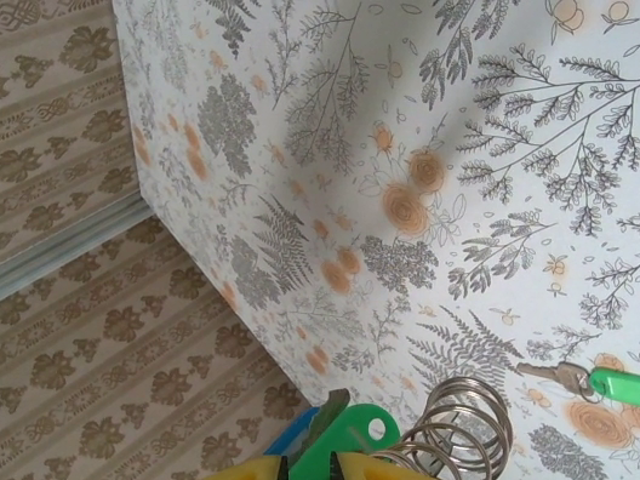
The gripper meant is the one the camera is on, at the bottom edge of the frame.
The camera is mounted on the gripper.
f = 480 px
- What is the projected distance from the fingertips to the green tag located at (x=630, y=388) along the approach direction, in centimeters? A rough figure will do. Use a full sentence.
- Counting only the direction the gripper points, the green tag located at (x=630, y=388) is ahead of the jaw tips by 15 centimeters.
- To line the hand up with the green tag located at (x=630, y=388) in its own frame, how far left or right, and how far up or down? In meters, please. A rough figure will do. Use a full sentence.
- The alignment correction needed for the green tag located at (x=630, y=388) in the gripper's own frame is 0.19 meters right and 0.10 meters down.
